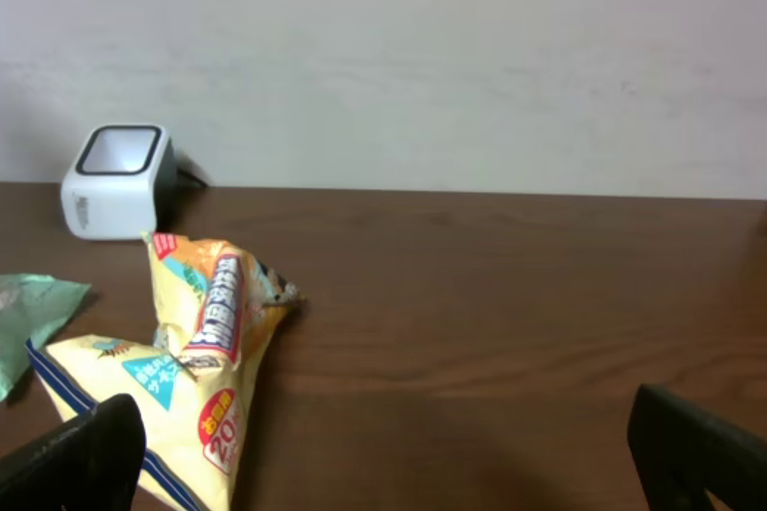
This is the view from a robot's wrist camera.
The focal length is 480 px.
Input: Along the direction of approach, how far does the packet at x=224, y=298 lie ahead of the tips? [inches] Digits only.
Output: 6.5
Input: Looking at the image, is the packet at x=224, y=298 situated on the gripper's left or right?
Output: left
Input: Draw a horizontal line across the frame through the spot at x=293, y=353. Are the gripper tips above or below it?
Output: below
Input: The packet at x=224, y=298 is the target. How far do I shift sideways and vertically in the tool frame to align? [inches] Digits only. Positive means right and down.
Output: (-3.5, 2.4)
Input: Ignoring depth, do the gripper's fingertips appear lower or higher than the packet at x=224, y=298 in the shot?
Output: lower
